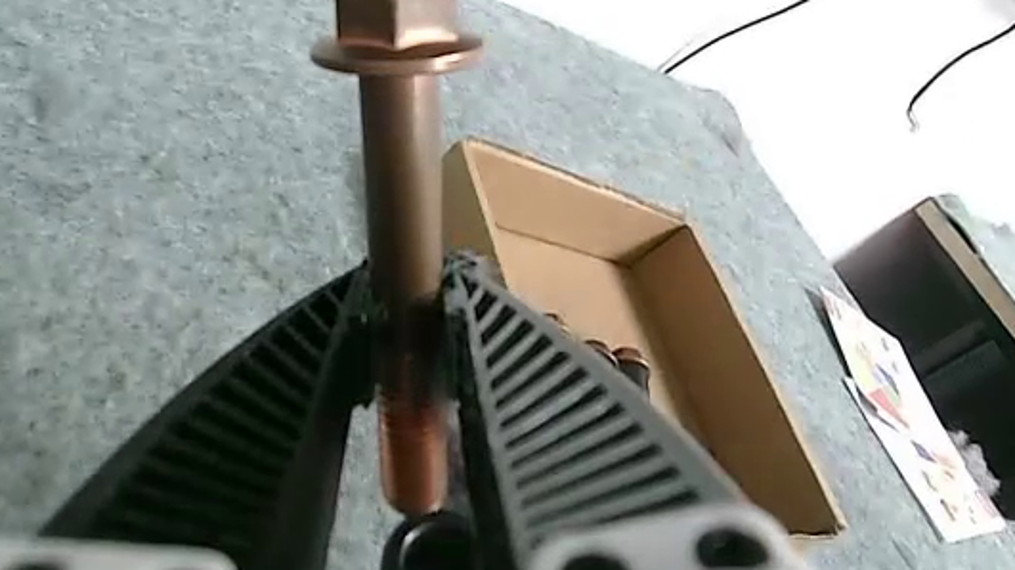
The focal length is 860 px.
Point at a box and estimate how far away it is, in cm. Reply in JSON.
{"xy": [599, 259], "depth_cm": 43.2}
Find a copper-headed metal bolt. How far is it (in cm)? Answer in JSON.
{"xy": [400, 39], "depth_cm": 10.2}
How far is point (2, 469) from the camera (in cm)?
19.6
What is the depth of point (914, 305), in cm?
122.0
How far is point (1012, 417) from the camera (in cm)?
117.4
